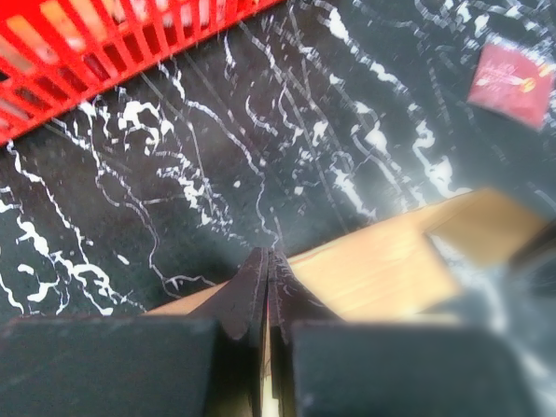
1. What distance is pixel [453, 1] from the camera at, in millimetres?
roughly 337 mm
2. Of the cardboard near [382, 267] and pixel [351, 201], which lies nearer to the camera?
the cardboard near [382, 267]
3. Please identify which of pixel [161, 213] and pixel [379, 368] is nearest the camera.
pixel [379, 368]
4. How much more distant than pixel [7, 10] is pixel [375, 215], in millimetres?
roughly 120 mm
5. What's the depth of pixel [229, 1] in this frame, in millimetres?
roughly 267 mm
